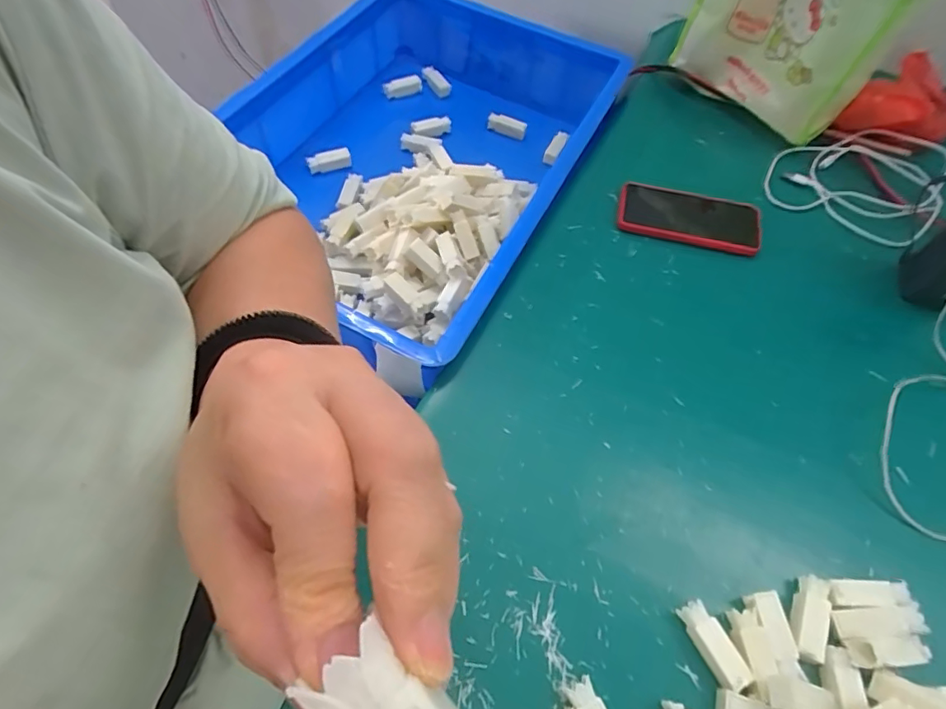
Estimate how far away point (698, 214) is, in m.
0.639
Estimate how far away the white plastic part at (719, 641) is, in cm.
40.3
